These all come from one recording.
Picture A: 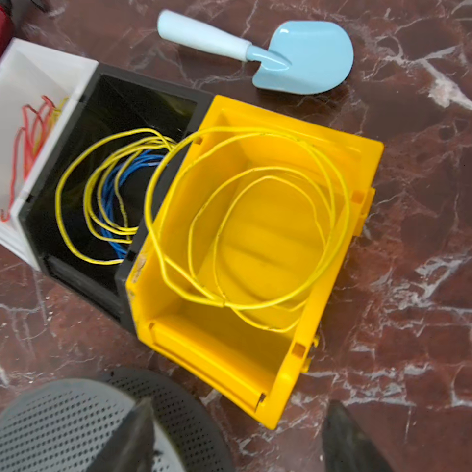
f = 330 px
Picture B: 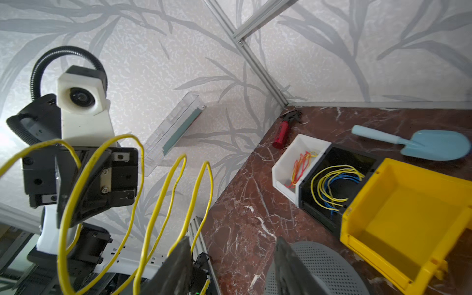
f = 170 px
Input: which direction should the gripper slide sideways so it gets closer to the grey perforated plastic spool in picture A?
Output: Left.
